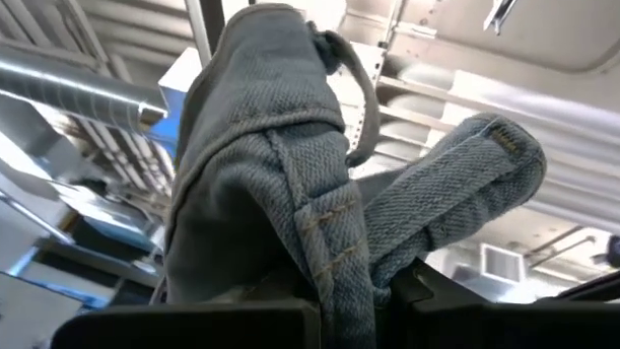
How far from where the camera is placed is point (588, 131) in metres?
1.29

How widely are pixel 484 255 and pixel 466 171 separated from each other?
3446 mm

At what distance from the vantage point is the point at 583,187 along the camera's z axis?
1527 mm

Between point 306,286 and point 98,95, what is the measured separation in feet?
6.88

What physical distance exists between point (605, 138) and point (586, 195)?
1.376 ft

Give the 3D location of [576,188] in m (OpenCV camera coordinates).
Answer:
(1.287, 0.066, 1.555)

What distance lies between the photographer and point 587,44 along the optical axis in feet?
4.21

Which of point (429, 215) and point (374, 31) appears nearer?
point (429, 215)

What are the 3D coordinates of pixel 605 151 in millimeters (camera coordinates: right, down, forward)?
(1226, -95, 1341)

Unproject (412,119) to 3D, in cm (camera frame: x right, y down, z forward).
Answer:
(44.7, -24.1, 143.2)

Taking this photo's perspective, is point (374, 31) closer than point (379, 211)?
No

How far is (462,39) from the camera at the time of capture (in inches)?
56.67

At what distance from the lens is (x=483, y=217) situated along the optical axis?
0.288 feet

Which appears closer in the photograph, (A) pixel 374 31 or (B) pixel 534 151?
(B) pixel 534 151

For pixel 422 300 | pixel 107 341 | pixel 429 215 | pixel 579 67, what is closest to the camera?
pixel 107 341

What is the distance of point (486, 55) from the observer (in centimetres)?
146.1

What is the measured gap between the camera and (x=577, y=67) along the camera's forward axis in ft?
4.48

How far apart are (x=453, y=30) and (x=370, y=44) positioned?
1.216ft

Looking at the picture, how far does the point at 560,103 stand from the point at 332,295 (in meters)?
1.56

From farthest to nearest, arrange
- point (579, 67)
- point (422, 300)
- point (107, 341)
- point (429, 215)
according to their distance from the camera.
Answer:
point (579, 67) → point (429, 215) → point (422, 300) → point (107, 341)

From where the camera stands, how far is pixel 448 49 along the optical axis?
149.9cm

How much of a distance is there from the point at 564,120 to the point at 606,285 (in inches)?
39.34

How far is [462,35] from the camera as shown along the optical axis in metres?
1.43
